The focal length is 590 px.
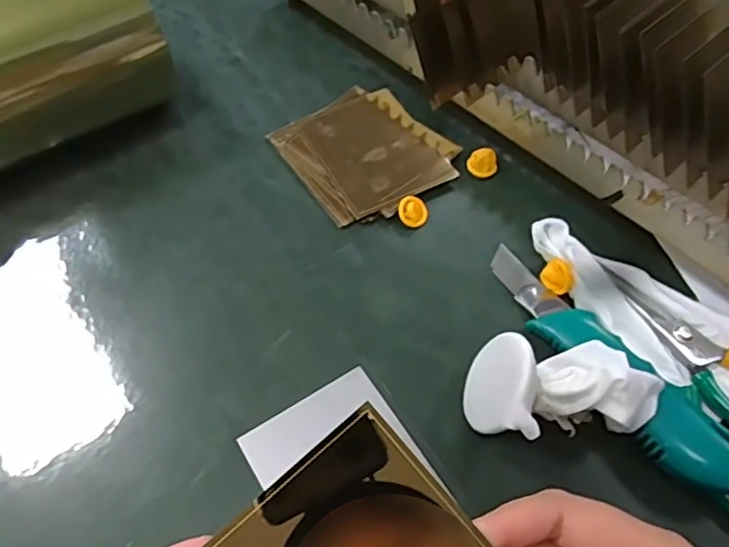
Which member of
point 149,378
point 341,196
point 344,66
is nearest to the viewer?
point 149,378

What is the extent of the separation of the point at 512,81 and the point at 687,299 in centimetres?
18.9

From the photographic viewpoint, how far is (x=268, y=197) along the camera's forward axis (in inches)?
15.97

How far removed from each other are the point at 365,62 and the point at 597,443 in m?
0.325

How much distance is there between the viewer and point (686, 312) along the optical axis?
0.354 m

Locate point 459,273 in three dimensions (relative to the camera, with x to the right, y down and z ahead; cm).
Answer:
(5.9, 0.0, 37.3)

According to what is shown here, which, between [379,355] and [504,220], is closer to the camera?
[379,355]

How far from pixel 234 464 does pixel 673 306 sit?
265 millimetres

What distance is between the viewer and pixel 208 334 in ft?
1.126

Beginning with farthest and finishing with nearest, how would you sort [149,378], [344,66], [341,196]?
[344,66]
[341,196]
[149,378]

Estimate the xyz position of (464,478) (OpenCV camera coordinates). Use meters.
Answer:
(0.051, 0.106, 0.310)

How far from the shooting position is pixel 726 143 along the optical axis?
1.080ft

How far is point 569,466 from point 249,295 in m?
0.203

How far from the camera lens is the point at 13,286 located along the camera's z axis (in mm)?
349

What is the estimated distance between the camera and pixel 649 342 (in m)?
0.347

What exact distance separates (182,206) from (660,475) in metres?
0.323

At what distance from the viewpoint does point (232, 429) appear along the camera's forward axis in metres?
0.315

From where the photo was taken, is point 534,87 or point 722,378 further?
point 534,87

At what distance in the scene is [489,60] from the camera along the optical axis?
1.423 ft

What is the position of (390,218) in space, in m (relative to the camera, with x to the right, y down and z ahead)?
(0.017, -0.036, 0.393)

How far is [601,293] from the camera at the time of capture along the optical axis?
354 millimetres

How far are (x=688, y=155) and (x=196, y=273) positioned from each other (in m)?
0.299

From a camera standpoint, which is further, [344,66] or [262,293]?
[344,66]
